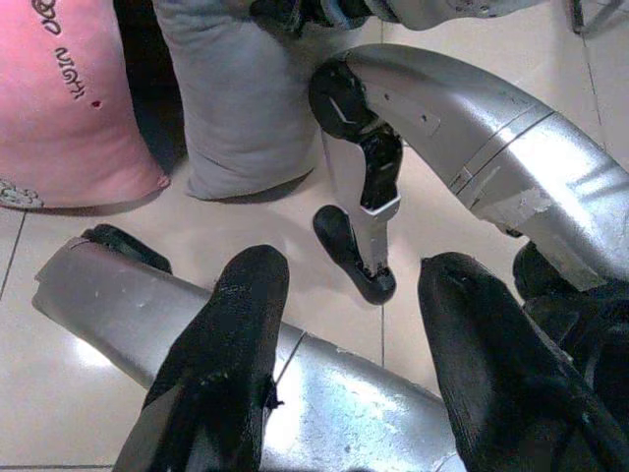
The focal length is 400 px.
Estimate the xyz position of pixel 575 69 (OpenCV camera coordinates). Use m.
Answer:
(0.618, -0.403, 0.943)

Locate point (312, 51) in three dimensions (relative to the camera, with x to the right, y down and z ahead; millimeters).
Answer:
(-6, -196, 417)

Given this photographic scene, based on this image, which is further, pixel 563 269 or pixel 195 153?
pixel 195 153

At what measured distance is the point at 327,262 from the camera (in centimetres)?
71.1

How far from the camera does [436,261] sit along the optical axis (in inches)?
3.87

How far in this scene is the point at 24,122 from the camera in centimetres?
43.0

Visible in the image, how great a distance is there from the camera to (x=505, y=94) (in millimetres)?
286

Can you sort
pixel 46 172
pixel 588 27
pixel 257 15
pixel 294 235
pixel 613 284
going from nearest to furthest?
1. pixel 613 284
2. pixel 257 15
3. pixel 46 172
4. pixel 294 235
5. pixel 588 27

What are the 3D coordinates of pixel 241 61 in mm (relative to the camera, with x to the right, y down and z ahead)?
(-81, -186, 417)

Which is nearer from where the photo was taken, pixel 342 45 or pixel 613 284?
pixel 613 284

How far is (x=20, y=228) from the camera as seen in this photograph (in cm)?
59.5

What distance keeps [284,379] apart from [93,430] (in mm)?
533

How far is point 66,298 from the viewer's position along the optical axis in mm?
258

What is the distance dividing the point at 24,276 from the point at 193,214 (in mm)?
258

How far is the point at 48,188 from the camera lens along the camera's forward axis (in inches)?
21.41

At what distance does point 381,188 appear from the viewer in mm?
517

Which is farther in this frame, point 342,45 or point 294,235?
point 294,235

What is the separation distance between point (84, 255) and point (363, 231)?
0.41m

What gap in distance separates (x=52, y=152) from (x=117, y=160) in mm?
75

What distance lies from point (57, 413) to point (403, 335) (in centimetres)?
53.9

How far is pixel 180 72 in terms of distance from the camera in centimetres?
46.4

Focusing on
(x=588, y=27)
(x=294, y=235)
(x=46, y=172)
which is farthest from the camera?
(x=588, y=27)

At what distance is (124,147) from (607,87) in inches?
42.49
